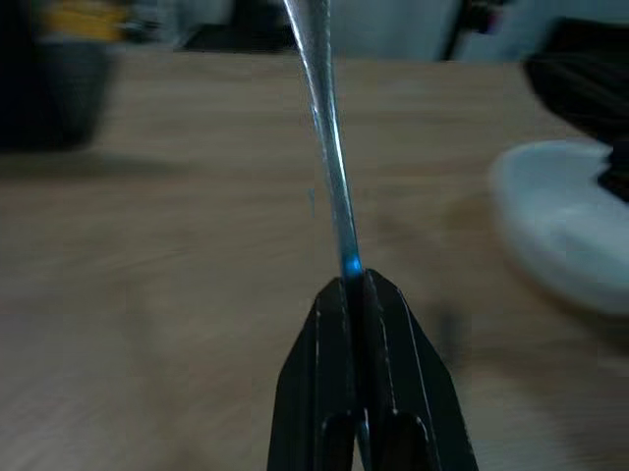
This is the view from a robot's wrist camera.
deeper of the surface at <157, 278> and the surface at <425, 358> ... The surface at <157, 278>
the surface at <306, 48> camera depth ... 9.9cm
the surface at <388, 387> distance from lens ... 6.8cm
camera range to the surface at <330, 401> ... 6.6cm
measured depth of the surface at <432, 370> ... 7.3cm
